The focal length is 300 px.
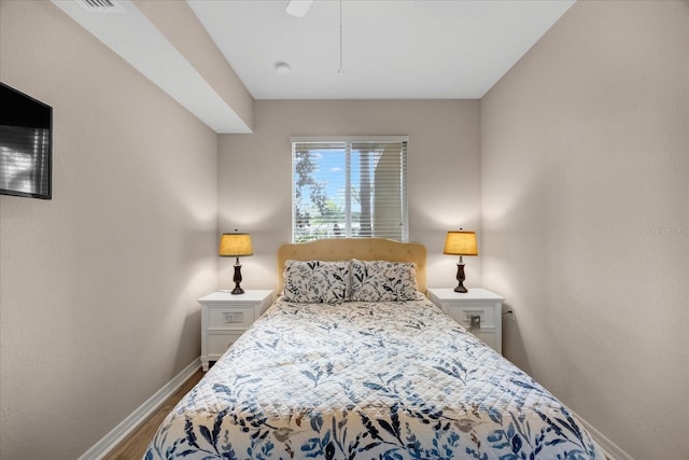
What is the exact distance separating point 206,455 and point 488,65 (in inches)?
127

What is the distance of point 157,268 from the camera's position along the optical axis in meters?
2.28

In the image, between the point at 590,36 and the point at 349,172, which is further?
the point at 349,172

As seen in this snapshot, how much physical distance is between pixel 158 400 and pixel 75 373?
855 millimetres

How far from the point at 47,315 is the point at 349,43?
2494 mm

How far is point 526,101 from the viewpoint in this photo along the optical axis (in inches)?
97.6

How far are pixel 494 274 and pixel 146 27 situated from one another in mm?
3271

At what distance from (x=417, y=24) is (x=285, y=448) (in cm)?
254

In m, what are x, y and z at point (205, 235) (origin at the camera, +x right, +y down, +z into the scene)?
(-1.40, 0.05, 3.05)

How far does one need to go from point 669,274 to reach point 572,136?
3.29 feet

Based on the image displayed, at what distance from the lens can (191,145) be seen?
276 cm

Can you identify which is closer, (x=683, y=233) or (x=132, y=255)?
(x=683, y=233)

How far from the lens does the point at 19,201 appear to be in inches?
51.0

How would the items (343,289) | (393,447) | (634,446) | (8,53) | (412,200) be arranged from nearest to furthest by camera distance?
(393,447) < (8,53) < (634,446) < (343,289) < (412,200)

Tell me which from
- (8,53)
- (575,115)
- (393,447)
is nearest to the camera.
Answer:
(393,447)

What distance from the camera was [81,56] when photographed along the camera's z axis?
1596 mm

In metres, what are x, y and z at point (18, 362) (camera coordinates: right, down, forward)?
(-1.38, 0.56, 1.29)

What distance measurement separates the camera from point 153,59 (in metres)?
1.86

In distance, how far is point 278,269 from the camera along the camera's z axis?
3.22 meters

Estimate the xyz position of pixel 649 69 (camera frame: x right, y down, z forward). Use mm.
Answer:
(1501, -789, 1492)

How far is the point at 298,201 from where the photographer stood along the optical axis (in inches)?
132

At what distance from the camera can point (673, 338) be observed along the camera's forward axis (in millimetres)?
1388

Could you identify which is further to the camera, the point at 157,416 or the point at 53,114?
the point at 157,416
